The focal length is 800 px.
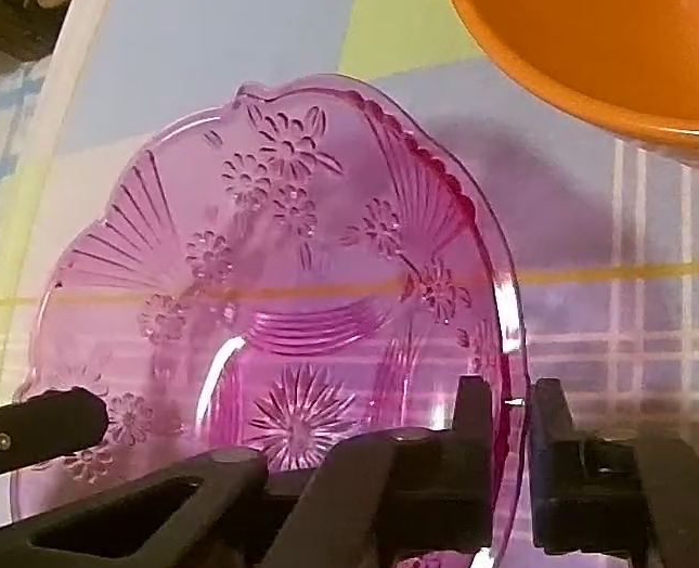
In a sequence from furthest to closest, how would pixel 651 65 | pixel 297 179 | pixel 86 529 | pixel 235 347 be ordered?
pixel 235 347, pixel 297 179, pixel 651 65, pixel 86 529

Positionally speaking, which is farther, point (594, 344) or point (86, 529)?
point (594, 344)

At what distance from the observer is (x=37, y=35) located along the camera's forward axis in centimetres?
184.7

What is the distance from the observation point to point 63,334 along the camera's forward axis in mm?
255

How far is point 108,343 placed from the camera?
0.25m

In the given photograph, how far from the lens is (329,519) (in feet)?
0.27

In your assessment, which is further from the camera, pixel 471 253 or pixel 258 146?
pixel 258 146

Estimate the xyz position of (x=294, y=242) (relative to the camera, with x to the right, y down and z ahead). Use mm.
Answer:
(-15, -11, 218)

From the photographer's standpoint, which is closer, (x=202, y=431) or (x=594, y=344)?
(x=594, y=344)

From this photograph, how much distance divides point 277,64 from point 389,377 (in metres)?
0.14

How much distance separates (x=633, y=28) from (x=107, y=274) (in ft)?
0.56

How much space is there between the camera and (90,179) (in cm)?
34.5

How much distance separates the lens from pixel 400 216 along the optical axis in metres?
0.19

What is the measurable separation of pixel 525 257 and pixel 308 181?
0.06 m

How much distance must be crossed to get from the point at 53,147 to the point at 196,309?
0.18 m

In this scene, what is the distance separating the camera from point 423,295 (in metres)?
0.20

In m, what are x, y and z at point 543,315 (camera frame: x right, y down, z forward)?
(0.048, 0.008, 0.199)

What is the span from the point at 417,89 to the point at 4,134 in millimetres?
1000

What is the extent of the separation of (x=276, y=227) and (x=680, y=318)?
0.11m

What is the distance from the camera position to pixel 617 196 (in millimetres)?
194

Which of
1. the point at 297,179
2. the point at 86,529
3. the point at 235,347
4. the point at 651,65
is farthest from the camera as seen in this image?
the point at 235,347

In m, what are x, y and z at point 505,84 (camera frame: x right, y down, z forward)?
(0.044, -0.058, 0.226)

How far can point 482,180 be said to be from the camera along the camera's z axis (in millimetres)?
221
